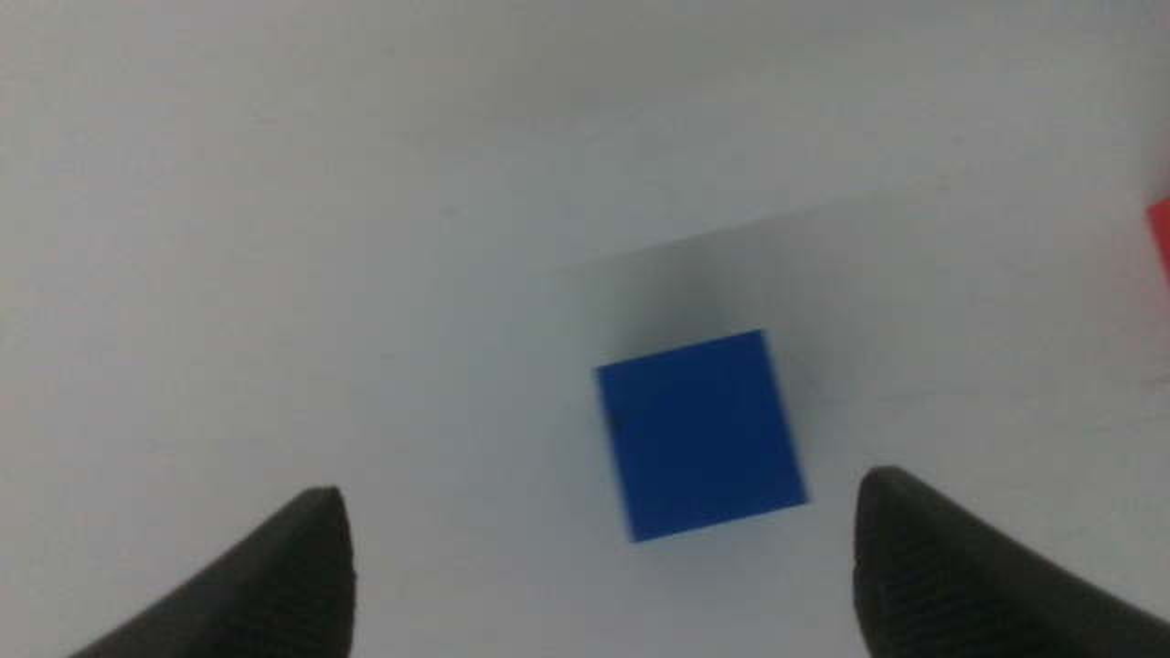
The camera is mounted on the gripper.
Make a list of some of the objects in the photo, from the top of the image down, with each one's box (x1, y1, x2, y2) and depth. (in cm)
red block: [1148, 199, 1170, 278], 28.8 cm
blue cube: [598, 331, 808, 541], 22.9 cm

